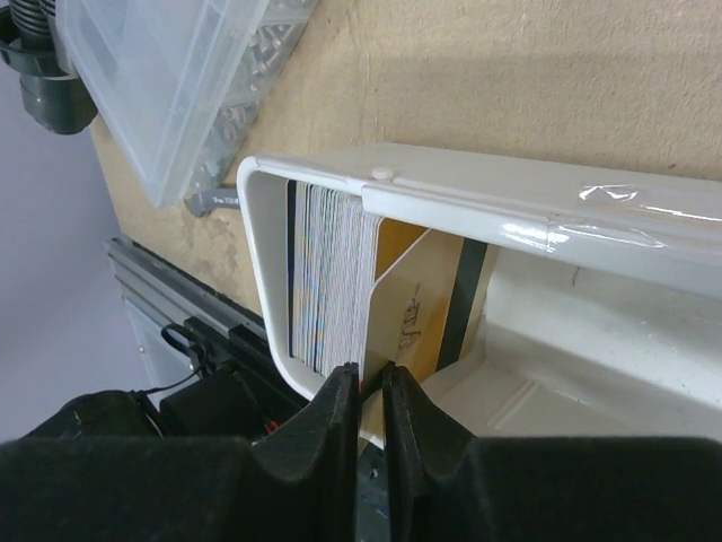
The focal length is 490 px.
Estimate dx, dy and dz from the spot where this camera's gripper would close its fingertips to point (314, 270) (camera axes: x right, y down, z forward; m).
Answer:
(-0.019, -0.028, 0.012)

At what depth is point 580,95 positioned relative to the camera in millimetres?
141

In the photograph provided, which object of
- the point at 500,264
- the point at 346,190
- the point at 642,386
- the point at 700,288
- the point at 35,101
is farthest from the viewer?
the point at 35,101

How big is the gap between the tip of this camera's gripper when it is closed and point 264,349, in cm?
22.1

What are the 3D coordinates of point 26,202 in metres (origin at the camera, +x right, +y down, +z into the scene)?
(-0.339, -0.069, 0.505)

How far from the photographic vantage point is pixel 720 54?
114 millimetres

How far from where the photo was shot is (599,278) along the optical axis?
151 millimetres

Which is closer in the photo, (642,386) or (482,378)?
(642,386)

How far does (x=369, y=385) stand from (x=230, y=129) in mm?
177

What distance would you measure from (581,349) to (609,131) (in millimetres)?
71

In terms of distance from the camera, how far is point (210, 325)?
415mm

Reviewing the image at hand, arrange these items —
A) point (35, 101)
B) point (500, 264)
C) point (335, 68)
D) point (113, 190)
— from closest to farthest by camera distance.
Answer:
point (500, 264) → point (335, 68) → point (35, 101) → point (113, 190)

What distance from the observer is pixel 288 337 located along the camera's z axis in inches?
7.24

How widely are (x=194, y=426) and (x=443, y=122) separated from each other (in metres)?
0.27

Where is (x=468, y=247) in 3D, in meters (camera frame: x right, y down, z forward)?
(0.034, -0.007, 0.154)

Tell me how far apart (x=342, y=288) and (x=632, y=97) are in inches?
3.86

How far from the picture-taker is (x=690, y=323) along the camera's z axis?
0.443 feet

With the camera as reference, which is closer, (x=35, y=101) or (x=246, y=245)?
(x=246, y=245)

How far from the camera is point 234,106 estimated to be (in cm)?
24.1

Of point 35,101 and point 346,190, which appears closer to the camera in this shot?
point 346,190

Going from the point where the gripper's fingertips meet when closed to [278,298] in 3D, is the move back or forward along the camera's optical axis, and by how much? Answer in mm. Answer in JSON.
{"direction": "forward", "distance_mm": 29}

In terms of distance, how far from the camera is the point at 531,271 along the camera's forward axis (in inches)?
6.60

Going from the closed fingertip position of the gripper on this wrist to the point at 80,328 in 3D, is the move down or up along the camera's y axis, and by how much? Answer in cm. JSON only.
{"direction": "down", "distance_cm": 3.9}

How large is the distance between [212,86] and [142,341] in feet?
1.59

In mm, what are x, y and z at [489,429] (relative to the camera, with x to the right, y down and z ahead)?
(43, 54, 163)

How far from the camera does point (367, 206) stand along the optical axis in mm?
126

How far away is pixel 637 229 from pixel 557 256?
0.048 ft
